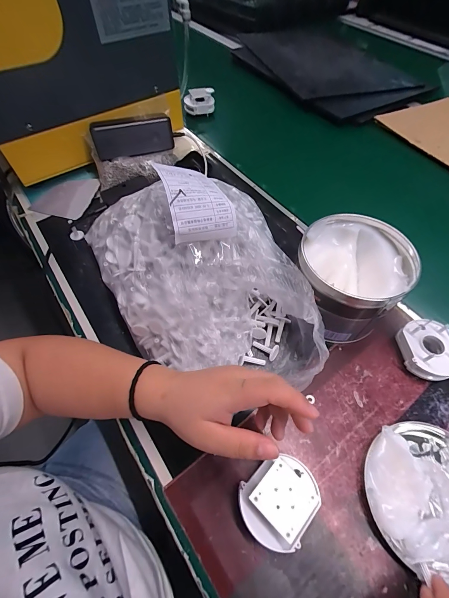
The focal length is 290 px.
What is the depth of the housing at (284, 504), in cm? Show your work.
Endpoints: (281, 453), (281, 553)
Actual span ≈ 9.0 cm
Span in the image = 553 − 453 = 100 px
Depth = focal length × actual span ÷ span in the image = 290 × 9.0 ÷ 100 = 26.1 cm
